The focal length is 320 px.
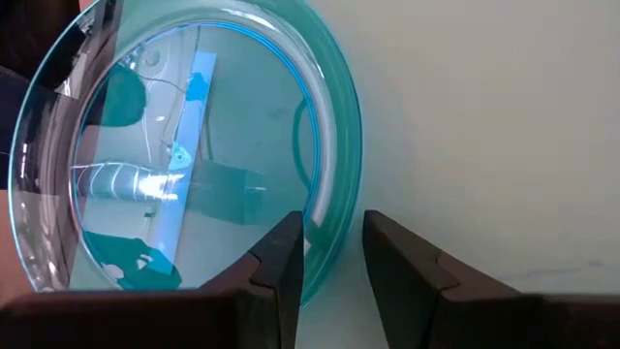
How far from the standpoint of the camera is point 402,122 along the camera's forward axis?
119mm

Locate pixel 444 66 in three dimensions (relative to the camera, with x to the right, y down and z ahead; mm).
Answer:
(51, -40, 116)

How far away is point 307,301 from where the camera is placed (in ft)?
0.396

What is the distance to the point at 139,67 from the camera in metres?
0.152

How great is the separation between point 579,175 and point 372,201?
67 millimetres

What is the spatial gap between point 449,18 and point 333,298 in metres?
0.113

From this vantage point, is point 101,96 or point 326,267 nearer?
point 326,267

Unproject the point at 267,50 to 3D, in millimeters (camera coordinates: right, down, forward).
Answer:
(-17, -52, 134)

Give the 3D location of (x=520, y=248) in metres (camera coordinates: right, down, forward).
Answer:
(0.071, 0.025, 0.103)

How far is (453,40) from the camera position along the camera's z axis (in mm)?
116

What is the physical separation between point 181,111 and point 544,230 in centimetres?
14.9

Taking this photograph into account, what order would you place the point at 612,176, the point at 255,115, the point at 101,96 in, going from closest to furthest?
the point at 612,176 < the point at 255,115 < the point at 101,96

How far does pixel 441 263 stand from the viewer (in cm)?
6.7

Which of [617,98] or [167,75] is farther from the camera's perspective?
[167,75]

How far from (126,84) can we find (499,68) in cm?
16.3

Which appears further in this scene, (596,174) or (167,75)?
(167,75)

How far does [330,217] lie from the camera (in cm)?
12.1

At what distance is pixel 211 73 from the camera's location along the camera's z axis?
0.140m

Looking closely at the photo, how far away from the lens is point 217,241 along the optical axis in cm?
13.5

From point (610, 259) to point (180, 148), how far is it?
162 millimetres

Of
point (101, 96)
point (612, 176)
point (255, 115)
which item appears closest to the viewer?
point (612, 176)

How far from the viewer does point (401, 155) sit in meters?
0.118

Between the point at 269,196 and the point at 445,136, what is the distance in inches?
2.79
